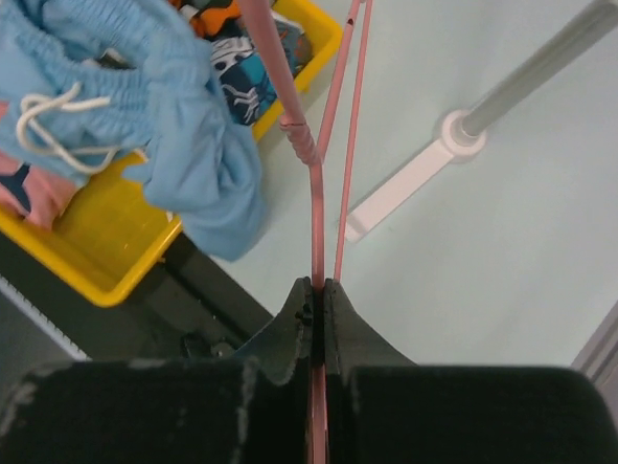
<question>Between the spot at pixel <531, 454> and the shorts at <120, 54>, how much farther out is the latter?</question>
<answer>34.4 cm.</answer>
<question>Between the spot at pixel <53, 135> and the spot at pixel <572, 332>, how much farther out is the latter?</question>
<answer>10.0 cm.</answer>
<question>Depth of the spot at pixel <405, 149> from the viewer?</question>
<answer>48.9 cm.</answer>
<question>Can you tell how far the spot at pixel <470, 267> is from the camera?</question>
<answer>47.9 cm.</answer>
